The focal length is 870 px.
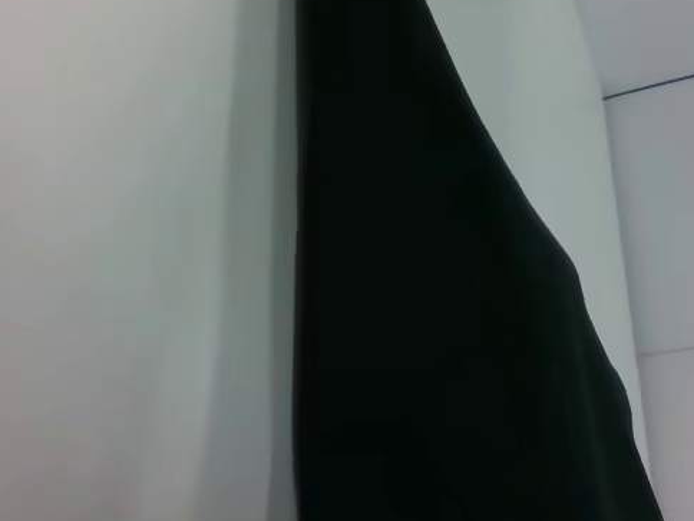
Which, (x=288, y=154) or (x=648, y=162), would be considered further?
(x=648, y=162)

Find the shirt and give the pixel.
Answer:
[463, 340]

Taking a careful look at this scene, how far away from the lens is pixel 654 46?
3.595ft

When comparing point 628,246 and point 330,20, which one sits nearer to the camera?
point 330,20

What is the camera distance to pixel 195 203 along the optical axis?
191 mm

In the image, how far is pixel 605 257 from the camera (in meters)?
0.874

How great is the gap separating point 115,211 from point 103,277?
1.4 cm

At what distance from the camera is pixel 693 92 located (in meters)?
1.116

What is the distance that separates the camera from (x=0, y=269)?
0.440ft

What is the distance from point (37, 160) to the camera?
0.480 ft

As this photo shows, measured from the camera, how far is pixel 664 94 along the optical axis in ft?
3.725

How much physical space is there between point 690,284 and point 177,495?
0.917 metres

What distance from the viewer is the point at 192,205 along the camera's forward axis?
0.623ft

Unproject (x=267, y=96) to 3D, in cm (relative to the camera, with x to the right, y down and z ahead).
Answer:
(-2.2, -4.4, 23.6)

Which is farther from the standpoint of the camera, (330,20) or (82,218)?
(330,20)

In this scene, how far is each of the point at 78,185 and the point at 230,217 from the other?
53mm

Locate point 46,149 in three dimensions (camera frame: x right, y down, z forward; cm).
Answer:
(-5.2, -1.9, 14.9)

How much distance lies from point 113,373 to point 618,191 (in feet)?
3.319
